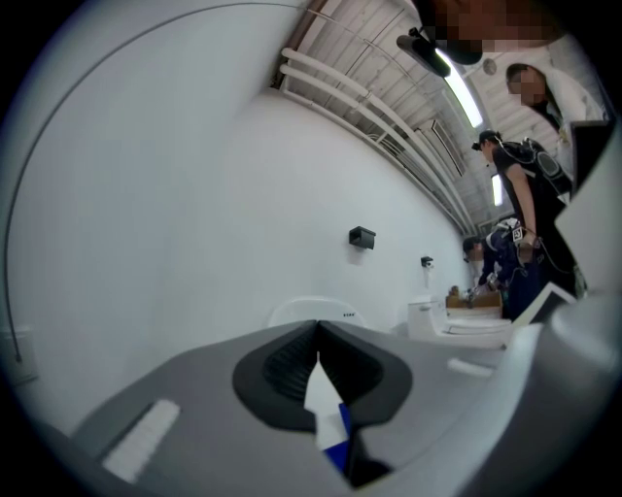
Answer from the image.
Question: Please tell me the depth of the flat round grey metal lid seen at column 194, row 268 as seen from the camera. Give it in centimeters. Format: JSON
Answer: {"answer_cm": null}

Question: how far away is the lid seen at column 312, row 312 from the camera in this shot
Give it in centimeters. Format: JSON
Answer: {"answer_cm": 47.3}

